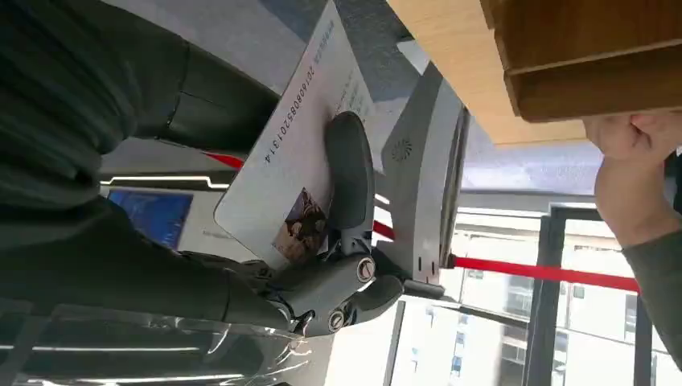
Relative to the camera, pixel (418,164) sits at a depth of 1.28 m.
Seen from the camera, pixel (652,75) lies at a depth of 0.17 m.
Measured point to point, pixel (558,215) and pixel (580,113) are 3.52 m apart.
